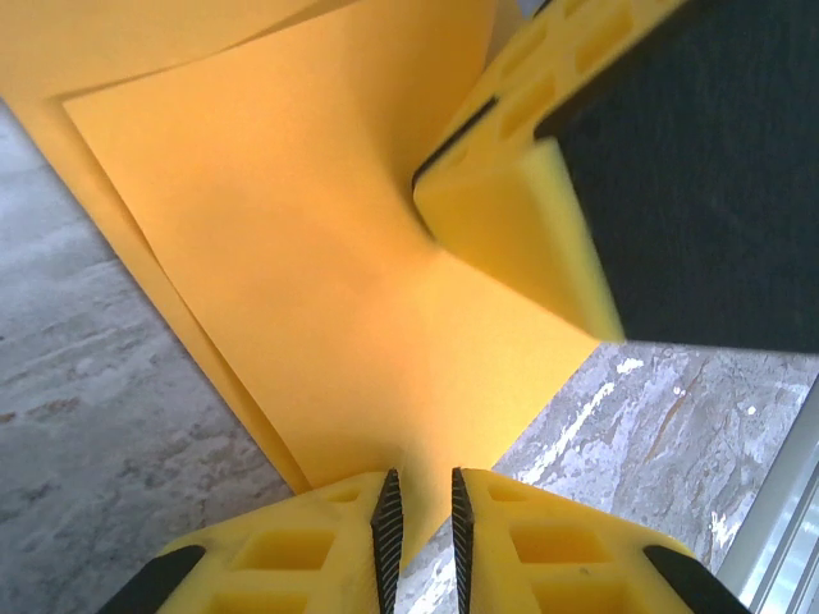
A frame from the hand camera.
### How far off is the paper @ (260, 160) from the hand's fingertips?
65 millimetres

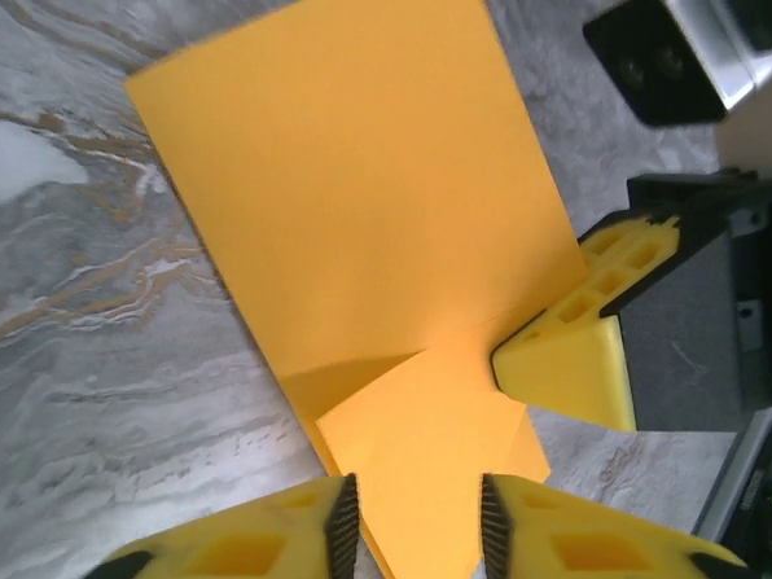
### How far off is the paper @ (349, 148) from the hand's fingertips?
89 millimetres

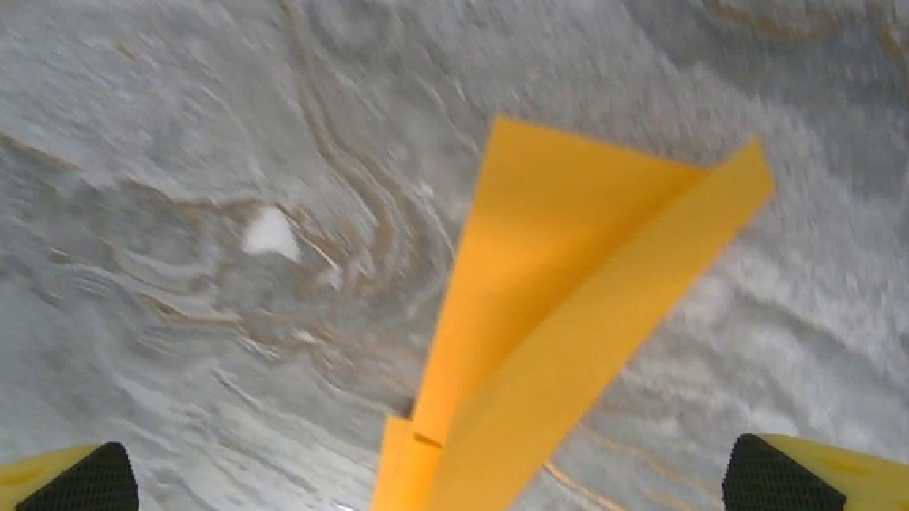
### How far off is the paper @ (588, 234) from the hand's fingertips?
109 millimetres

